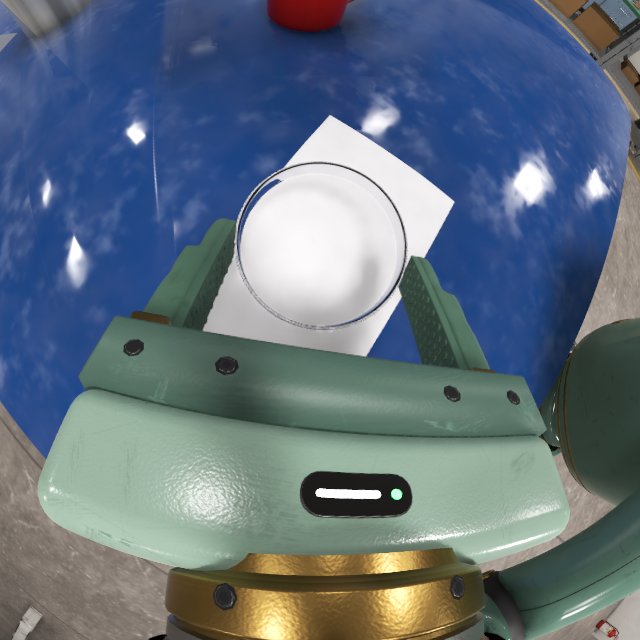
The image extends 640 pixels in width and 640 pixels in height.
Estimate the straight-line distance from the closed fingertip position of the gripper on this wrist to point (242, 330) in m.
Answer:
0.080

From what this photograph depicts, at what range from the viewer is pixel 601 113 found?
0.903 ft

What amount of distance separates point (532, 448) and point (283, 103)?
0.259 metres

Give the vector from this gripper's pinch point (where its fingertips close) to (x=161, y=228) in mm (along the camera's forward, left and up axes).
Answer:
(41, 110, 31)

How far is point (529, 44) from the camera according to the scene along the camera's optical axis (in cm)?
25.4

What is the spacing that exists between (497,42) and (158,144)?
423 millimetres

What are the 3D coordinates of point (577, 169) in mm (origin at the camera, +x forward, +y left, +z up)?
(252, -307, 180)

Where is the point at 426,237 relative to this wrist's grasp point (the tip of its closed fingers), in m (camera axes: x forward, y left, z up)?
(0.068, -0.078, 0.029)

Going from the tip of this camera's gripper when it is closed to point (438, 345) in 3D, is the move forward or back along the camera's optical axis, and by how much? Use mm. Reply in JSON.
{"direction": "back", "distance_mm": 39}

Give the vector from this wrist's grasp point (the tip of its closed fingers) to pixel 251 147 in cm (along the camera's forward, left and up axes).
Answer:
(5.0, 5.1, 9.3)

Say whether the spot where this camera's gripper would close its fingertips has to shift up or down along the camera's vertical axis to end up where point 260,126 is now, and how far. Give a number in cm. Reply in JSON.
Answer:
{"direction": "up", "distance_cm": 11.3}

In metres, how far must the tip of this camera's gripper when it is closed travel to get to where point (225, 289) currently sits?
0.079

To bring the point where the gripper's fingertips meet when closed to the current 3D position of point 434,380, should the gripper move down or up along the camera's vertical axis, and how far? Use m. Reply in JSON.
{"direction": "down", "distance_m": 0.047}

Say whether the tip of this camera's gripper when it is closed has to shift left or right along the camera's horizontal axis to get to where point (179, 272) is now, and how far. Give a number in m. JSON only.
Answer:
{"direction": "left", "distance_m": 0.049}

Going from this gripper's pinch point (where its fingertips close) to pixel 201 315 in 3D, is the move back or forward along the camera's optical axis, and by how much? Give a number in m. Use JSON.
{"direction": "back", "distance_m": 0.048}

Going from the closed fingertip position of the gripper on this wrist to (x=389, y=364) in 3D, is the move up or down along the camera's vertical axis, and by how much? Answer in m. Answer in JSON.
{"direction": "down", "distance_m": 0.043}

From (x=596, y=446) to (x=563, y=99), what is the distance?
1.513 feet

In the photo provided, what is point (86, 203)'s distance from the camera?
180 millimetres

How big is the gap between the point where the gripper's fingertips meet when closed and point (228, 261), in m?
0.045

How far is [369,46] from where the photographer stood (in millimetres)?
215
